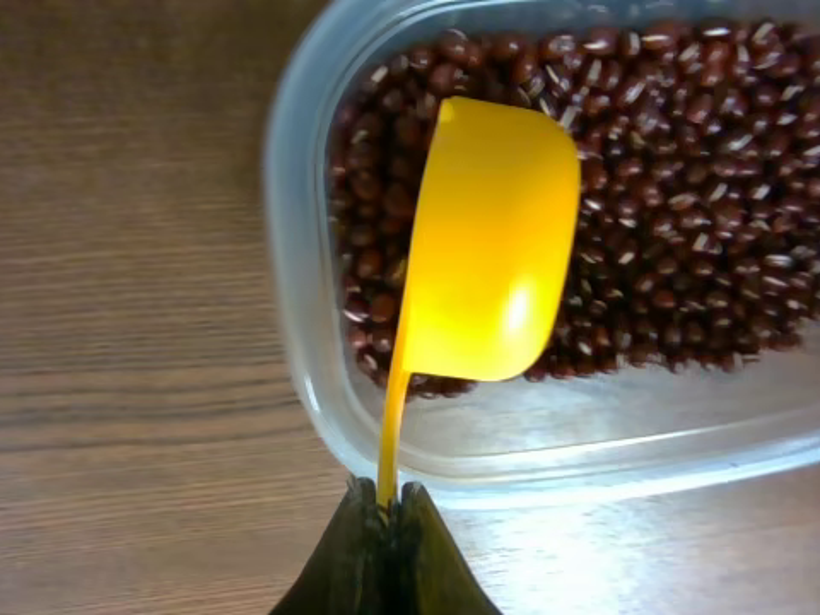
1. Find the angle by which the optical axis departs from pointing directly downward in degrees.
20
